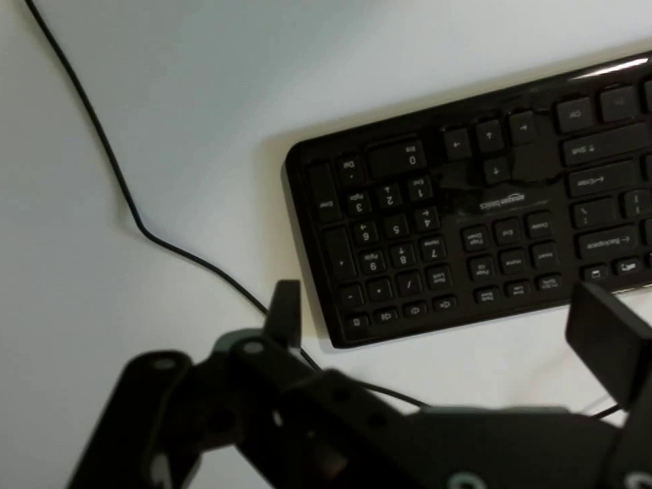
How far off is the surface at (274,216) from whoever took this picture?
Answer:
13.0 in
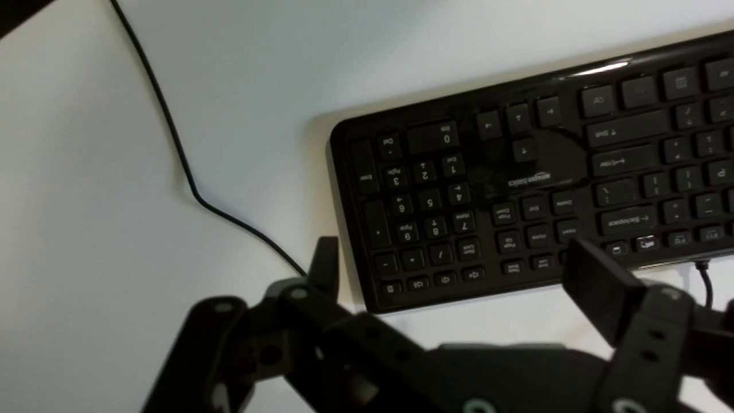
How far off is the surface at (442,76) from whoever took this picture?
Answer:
11.0 in
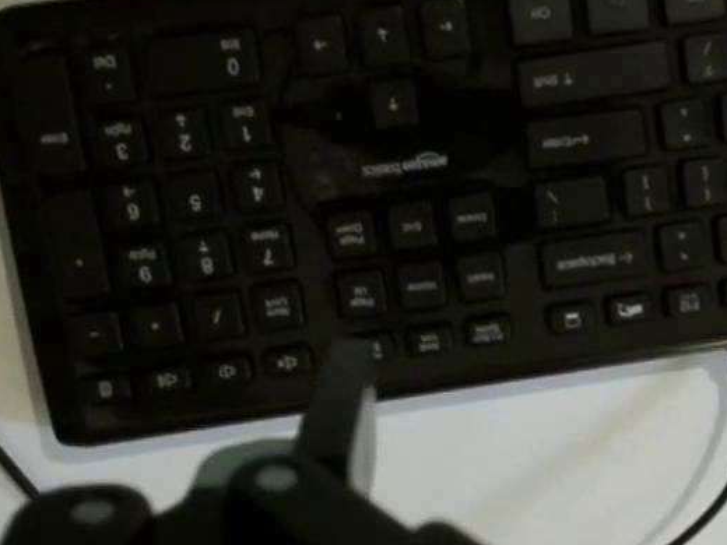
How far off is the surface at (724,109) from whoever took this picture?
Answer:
12.3 in
